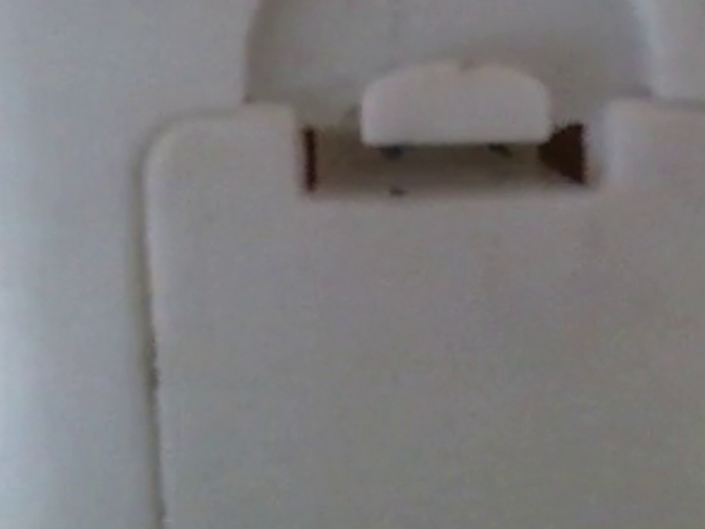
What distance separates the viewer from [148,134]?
0.152ft

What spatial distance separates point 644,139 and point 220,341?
0.079 feet

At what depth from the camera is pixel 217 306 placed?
49 mm

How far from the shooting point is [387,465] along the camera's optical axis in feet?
0.166

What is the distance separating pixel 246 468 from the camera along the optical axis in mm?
50

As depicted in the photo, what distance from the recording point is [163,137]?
4.6cm

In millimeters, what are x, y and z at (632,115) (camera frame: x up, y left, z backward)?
(8, -15, -47)

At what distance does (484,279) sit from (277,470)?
15mm

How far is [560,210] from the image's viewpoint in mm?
48

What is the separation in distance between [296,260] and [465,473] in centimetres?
1.5

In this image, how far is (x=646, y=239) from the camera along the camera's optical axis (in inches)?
1.91

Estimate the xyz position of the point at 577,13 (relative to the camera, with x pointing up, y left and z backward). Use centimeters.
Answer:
(1.3, -1.2, -4.7)

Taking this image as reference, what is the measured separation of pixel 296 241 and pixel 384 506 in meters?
0.015

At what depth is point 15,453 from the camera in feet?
0.166

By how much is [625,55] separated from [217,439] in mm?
29

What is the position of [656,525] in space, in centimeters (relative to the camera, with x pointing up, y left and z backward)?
(-1.4, -1.7, -5.2)

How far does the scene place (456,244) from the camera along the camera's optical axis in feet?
0.158
